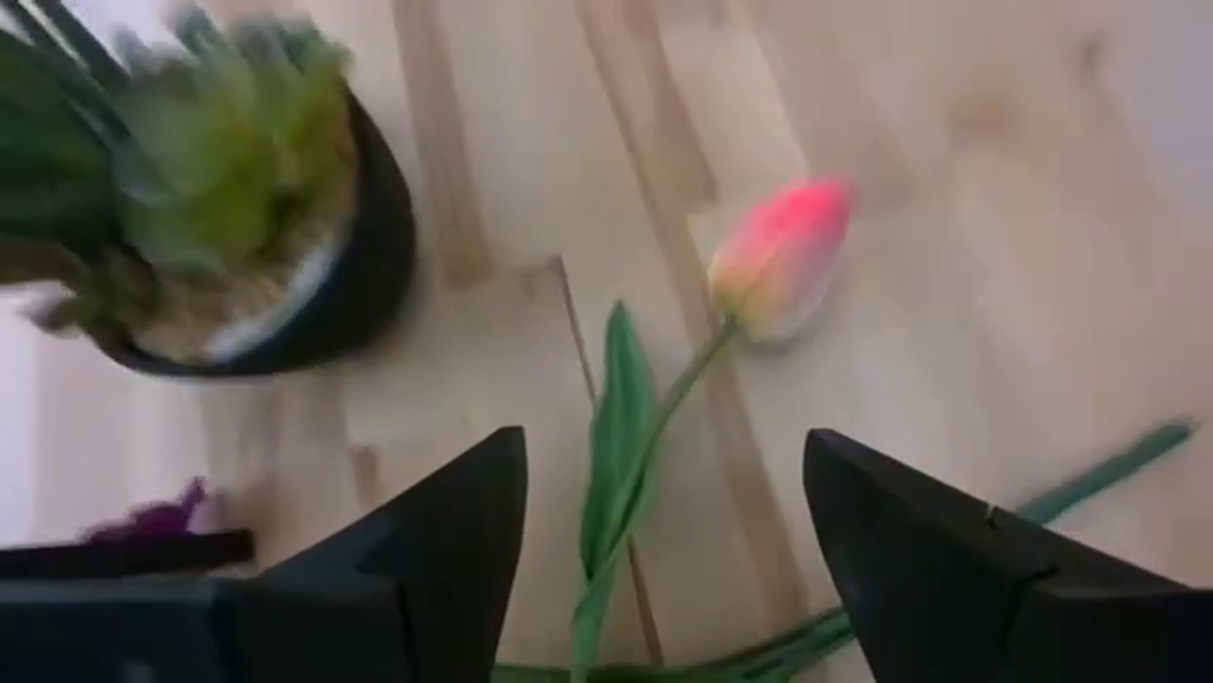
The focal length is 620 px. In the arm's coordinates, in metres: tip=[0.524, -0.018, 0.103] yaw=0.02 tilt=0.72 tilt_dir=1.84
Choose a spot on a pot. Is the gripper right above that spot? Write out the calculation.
Pot: at (338, 321)
Spot straight below the gripper: (705, 500)
Offset right in the picture ≈ -0.101 m
Offset up in the picture ≈ 0.049 m
Picture right, in the arm's axes = (cos(yaw), sin(yaw)) = (cos(0.02), sin(0.02)) = (1.000, 0.020)
Picture up, in the arm's axes = (-sin(yaw), cos(yaw)) = (-0.020, 1.000)
Move = offset right × picture right + offset up × picture up = -0.101 × (1.000, 0.020) + 0.049 × (-0.020, 1.000) = (-0.102, 0.047) m
Target = tip + move = (0.524, -0.018) + (-0.102, 0.047) = (0.422, 0.029) m
Length of the move = √((-0.102)² + 0.047²) = 0.112 m
Lined up (within 0.02 m)? 0.112 ≥ 0.02, so no
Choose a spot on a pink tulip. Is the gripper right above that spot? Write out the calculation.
Pink tulip: at (772, 262)
Spot straight below the gripper: (705, 500)
Offset right in the picture ≈ 0.024 m
Offset up in the picture ≈ 0.062 m
Picture right, in the arm's axes = (cos(yaw), sin(yaw)) = (cos(0.02), sin(0.02)) = (1.000, 0.020)
Picture up, in the arm's axes = (-sin(yaw), cos(yaw)) = (-0.020, 1.000)
Move = offset right × picture right + offset up × picture up = 0.024 × (1.000, 0.020) + 0.062 × (-0.020, 1.000) = (0.023, 0.062) m
Target = tip + move = (0.524, -0.018) + (0.023, 0.062) = (0.547, 0.044) m
Length of the move = √(0.023² + 0.062²) = 0.066 m
Lined up (within 0.02 m)? 0.066 ≥ 0.02, so no
